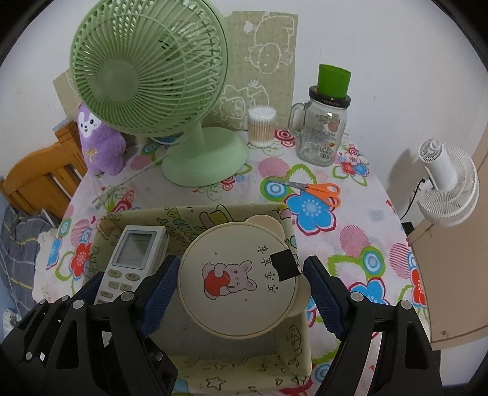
Who's farther from the camera here, the round lid or the fan?
=> The fan sits farther back.
Give the depth of the cotton-swab tub relative to the camera. (Unit: cm)
=> That's 33.6 centimetres.
Between the remote and the counter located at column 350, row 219, which is nearer the lens?
=> That's the remote.
In the real world, how wide is the cotton-swab tub, in cm?
=> Around 5.5 centimetres across.
If you measured straight from the cotton-swab tub located at column 261, row 126 to the jar located at column 320, row 137 with a ruler, what would you get, in cm?
=> Estimated: 11.5 centimetres.
